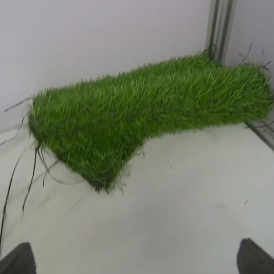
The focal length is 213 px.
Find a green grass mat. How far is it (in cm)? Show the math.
Pixel: (147, 109)
Opposite edges: (47, 148), (272, 91)
Span in the image = sqrt((272 - 47)**2 + (148 - 91)**2) = 232 px
Real span ~ 30.6 cm
Depth = focal length * real span / span in the image = 213 * 30.6 / 232 = 28.1 cm
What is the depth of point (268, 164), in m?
0.271
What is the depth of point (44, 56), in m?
0.332
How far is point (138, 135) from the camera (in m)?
0.287
